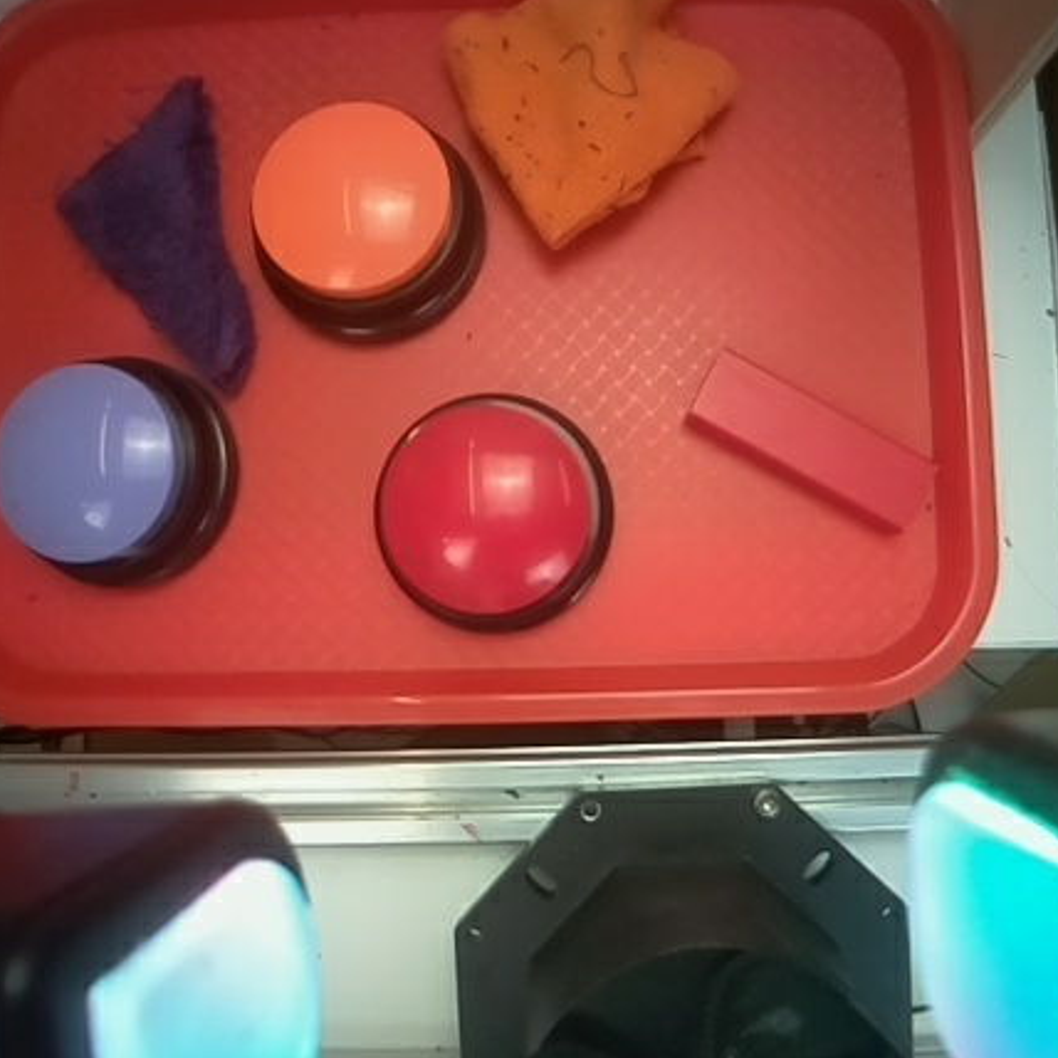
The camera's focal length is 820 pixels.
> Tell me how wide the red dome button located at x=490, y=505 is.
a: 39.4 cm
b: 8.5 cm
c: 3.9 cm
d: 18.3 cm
b
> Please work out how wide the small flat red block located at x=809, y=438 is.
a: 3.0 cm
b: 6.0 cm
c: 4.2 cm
a
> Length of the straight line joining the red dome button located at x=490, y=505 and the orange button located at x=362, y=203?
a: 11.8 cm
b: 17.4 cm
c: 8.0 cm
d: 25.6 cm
a
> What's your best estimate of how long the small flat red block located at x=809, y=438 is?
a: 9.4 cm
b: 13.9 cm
a
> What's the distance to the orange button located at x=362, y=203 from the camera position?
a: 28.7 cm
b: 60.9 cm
a
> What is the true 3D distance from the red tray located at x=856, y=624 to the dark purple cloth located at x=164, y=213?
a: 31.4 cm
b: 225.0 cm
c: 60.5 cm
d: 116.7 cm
a
